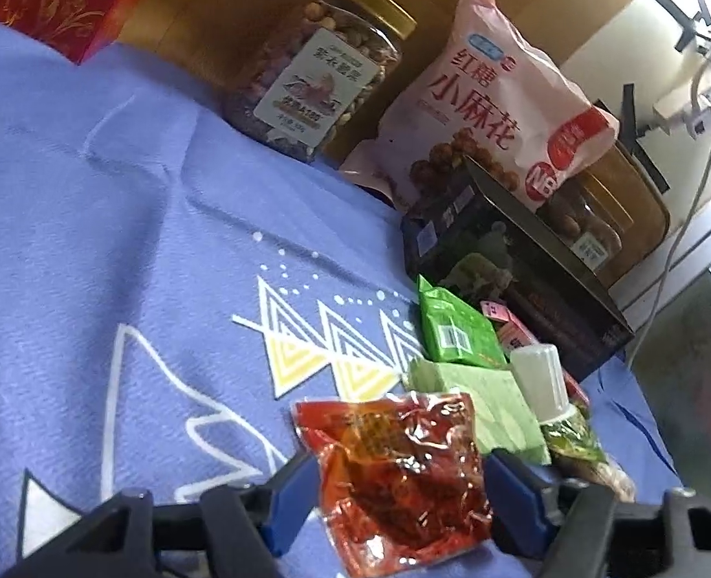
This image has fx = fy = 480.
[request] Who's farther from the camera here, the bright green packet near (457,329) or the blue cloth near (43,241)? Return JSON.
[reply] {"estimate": "bright green packet"}
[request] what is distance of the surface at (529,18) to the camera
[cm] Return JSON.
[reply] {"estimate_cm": 42.7}
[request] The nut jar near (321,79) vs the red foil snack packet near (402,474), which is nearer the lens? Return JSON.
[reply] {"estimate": "red foil snack packet"}
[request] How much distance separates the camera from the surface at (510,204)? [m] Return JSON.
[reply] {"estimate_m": 0.429}
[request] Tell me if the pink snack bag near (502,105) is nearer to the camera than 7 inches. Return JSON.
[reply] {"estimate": false}
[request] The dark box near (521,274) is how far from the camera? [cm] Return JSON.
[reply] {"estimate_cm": 34.9}
